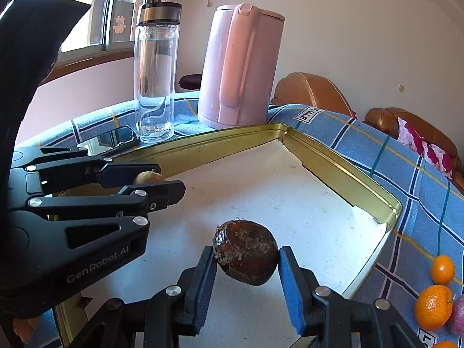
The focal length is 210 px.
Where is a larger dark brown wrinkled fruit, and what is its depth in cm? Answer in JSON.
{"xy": [246, 251], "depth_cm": 10.6}
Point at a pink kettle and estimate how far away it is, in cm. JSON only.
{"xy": [244, 43], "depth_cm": 20.5}
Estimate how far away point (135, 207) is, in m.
0.094
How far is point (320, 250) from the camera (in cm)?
17.2
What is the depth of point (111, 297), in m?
0.108
